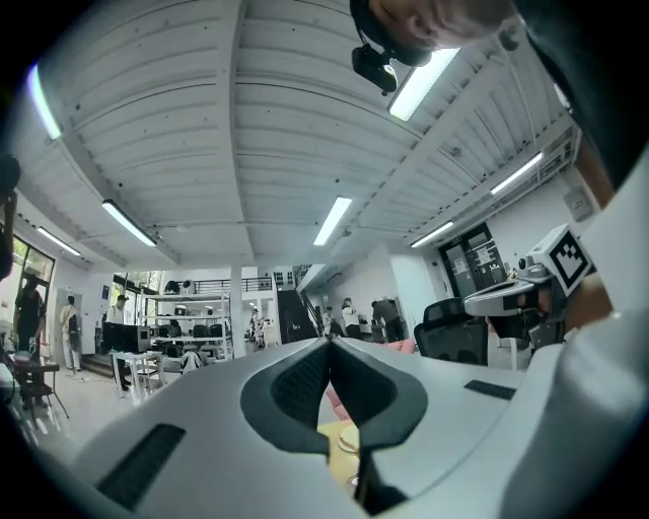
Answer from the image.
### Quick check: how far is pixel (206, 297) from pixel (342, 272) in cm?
about 399 centimetres

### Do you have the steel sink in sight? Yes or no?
no

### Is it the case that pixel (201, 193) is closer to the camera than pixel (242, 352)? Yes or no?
yes

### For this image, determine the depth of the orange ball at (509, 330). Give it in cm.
The camera can't see the orange ball from here.

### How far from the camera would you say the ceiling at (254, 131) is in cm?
about 113 centimetres

